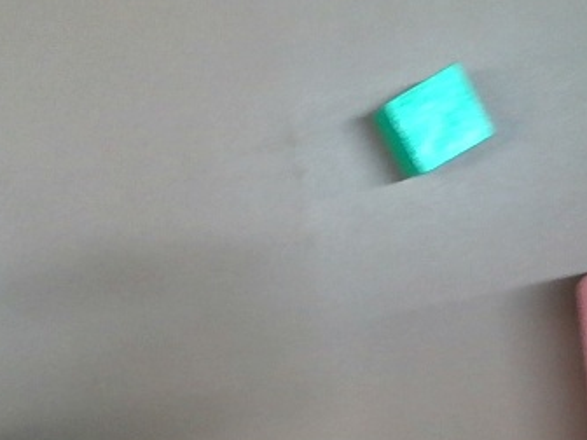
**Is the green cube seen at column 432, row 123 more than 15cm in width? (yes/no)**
no

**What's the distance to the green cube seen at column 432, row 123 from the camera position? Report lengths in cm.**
roughly 40.6cm

